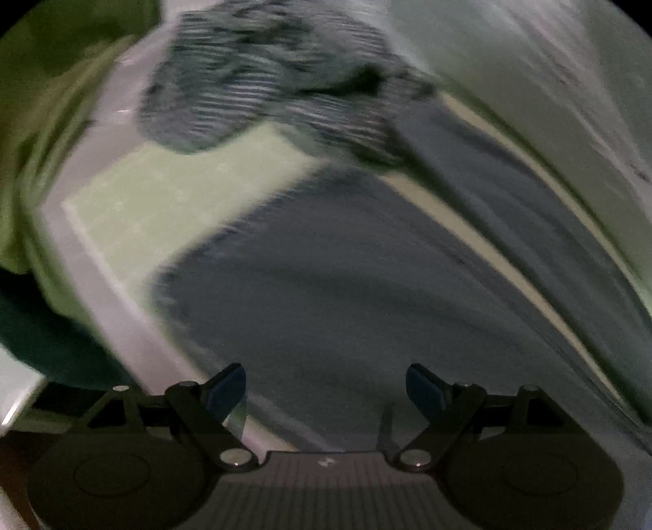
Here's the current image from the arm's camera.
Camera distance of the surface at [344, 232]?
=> 23.6 centimeters
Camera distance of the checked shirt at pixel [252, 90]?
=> 25.5 centimeters
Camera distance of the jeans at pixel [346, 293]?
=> 21.3 centimeters
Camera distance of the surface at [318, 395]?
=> 17.9 centimeters
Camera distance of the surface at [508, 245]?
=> 27.6 centimeters
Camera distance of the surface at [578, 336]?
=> 24.7 centimeters
